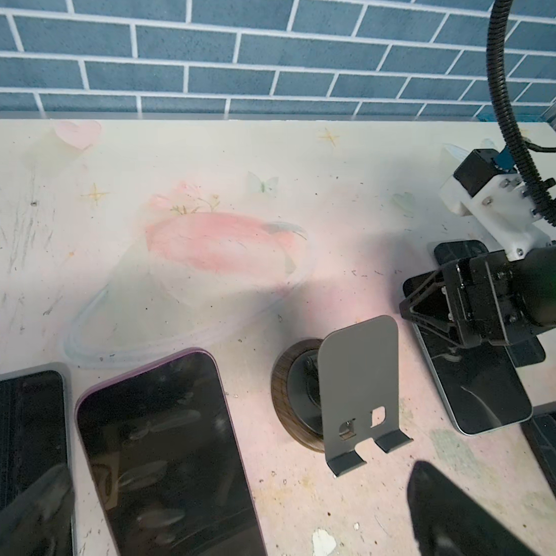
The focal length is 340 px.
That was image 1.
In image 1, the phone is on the left.
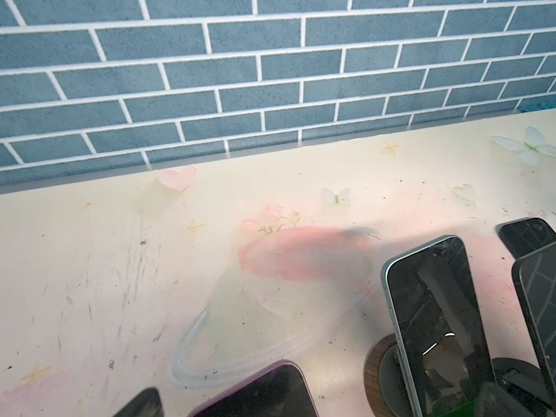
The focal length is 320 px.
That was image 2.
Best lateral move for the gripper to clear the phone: left.
